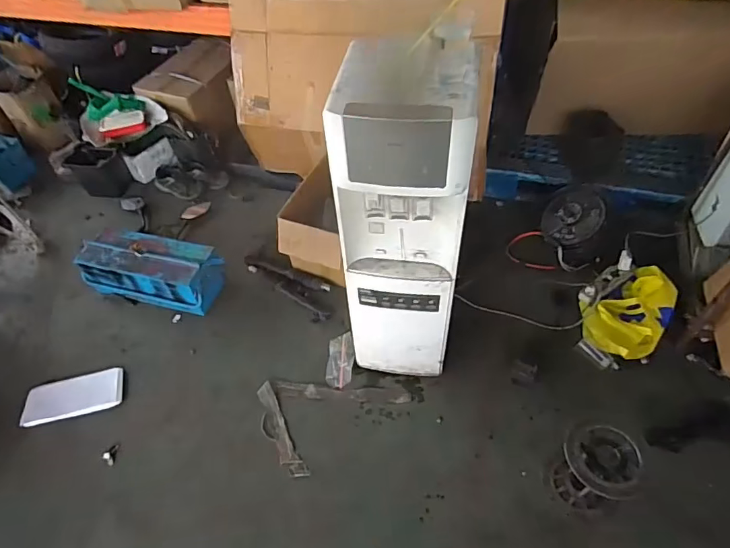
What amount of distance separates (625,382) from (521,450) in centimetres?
49.6

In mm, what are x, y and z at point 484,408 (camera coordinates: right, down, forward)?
(403, 455, 1576)

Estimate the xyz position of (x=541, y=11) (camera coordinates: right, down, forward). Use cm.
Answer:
(72.4, -107.6, 194.6)

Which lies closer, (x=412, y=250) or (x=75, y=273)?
(x=412, y=250)

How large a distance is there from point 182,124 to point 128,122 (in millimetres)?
259

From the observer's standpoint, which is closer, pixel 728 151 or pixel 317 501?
pixel 317 501

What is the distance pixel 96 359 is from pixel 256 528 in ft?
3.208

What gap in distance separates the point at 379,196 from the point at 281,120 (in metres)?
1.306

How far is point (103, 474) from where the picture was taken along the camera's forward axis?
152.1 cm

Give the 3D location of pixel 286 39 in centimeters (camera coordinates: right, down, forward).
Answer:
(-33.9, -101.4, 204.9)

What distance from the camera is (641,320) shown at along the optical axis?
165.6cm

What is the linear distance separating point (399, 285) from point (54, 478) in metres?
1.286

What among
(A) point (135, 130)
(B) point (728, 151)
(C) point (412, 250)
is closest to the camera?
(C) point (412, 250)

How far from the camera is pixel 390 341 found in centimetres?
168.4

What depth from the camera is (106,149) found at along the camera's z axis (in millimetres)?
2394

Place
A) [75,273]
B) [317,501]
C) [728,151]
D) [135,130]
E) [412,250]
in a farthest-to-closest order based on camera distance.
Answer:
[135,130], [75,273], [728,151], [317,501], [412,250]

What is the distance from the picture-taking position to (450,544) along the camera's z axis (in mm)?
1370

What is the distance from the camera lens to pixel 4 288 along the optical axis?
7.071 feet

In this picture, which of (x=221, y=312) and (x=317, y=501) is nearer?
(x=317, y=501)

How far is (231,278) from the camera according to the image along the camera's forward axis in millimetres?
1971

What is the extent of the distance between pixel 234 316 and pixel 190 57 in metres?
1.464

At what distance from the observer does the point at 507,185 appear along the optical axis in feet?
7.357

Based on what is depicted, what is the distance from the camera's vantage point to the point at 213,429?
1615 mm
